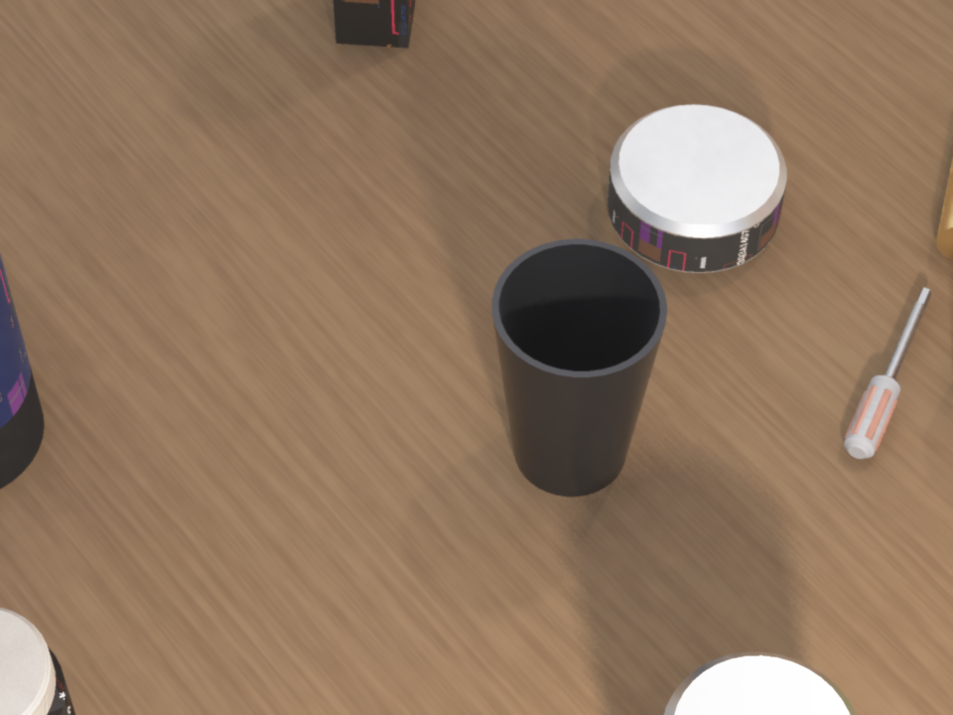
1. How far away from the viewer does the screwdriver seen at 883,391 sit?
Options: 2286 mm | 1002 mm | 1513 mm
1002 mm
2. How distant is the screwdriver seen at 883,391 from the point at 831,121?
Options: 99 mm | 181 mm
181 mm
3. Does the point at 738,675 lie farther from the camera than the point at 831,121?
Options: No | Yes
No
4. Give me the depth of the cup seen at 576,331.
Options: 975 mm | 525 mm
975 mm
